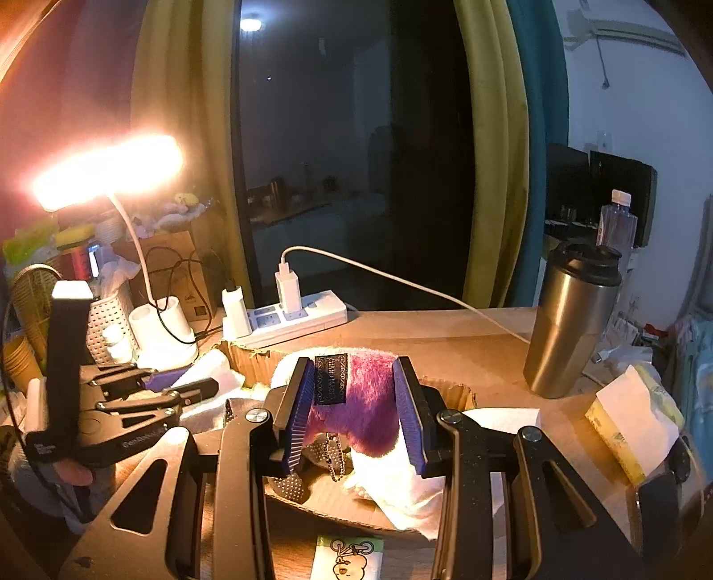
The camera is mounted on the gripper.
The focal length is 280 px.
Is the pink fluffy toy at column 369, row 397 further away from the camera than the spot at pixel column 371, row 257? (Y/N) N
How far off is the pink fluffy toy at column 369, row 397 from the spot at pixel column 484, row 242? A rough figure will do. 78 cm
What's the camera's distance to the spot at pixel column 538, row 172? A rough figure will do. 68 cm
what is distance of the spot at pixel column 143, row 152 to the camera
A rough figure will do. 17 cm
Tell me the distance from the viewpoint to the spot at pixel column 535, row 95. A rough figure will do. 57 cm
